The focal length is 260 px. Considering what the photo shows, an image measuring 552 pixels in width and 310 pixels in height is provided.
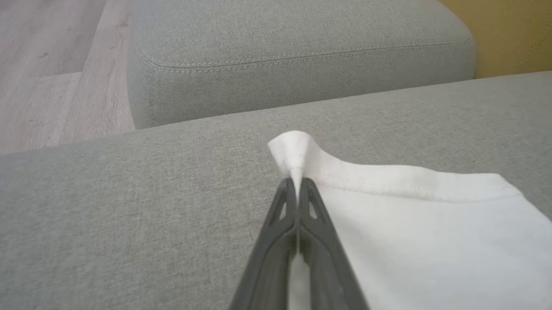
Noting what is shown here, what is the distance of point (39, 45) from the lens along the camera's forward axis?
38.84 inches

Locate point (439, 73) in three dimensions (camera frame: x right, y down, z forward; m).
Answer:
(0.264, -0.133, 0.397)

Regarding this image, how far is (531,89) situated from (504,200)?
0.18 m

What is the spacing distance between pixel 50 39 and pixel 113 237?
1280 mm

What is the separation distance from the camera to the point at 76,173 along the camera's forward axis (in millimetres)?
159

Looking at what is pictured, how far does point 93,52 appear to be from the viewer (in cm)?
95.8

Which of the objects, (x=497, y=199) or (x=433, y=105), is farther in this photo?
(x=433, y=105)

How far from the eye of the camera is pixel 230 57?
317 millimetres

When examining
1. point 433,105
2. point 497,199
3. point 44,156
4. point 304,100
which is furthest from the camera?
point 304,100

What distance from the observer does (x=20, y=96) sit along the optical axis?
790 mm

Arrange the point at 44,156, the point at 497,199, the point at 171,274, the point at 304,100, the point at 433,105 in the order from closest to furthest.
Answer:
the point at 171,274
the point at 497,199
the point at 44,156
the point at 433,105
the point at 304,100

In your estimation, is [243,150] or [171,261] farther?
[243,150]

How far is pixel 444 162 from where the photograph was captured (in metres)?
0.16

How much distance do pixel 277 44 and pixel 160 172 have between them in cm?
23.9

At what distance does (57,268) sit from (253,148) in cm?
11.4

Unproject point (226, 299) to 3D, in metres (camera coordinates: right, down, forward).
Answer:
(-0.021, 0.061, 0.107)

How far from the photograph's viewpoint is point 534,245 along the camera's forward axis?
0.12 metres

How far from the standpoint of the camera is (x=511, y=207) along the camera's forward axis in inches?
5.18

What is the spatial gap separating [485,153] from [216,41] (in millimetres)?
300

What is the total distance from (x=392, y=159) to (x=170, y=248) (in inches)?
5.36

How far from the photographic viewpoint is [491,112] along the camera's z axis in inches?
7.80

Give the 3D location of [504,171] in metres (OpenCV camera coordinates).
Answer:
(0.148, 0.010, 0.151)
